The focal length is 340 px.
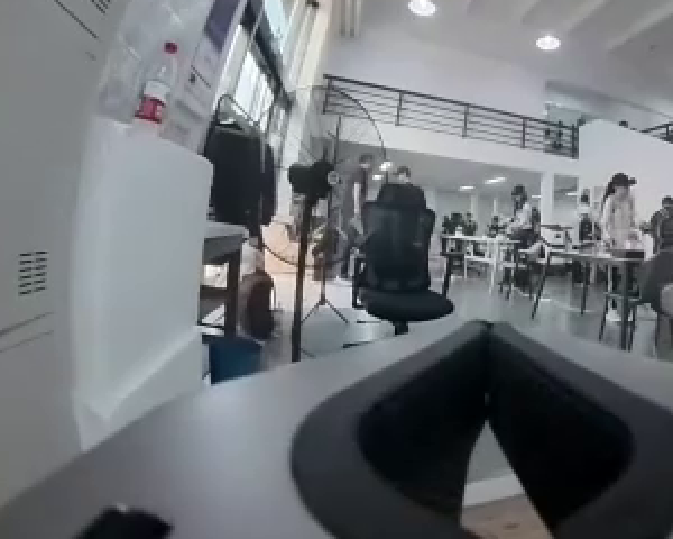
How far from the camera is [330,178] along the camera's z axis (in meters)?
1.489

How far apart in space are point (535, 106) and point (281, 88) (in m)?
4.681

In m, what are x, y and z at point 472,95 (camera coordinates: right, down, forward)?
(2.397, -3.243, 5.446)

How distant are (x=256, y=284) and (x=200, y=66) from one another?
1438 mm

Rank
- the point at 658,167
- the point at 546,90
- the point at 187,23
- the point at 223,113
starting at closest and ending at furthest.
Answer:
1. the point at 187,23
2. the point at 223,113
3. the point at 658,167
4. the point at 546,90

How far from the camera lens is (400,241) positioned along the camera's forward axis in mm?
2310

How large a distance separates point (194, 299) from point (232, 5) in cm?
175.1

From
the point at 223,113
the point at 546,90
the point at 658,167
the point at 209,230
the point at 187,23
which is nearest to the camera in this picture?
the point at 187,23

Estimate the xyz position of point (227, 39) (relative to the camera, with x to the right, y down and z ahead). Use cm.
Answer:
(-78.6, -133.4, 190.3)

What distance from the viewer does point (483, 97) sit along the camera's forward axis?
5397 millimetres

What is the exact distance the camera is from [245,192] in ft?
7.560

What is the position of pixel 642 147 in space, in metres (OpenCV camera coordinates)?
(4.998, -1.801, 3.810)

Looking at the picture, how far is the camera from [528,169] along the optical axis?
5221 mm

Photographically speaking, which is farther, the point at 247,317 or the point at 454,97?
the point at 454,97

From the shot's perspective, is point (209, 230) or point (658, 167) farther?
point (658, 167)

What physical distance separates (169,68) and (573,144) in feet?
22.065

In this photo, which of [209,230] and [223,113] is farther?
[223,113]

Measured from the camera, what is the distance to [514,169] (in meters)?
5.284

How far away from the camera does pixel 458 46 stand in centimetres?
545.7

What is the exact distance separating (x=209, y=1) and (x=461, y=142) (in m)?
5.396

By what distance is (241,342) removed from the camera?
1.690 meters

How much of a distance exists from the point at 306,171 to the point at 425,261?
120.4 centimetres

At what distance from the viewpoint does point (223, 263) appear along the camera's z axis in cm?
216.7
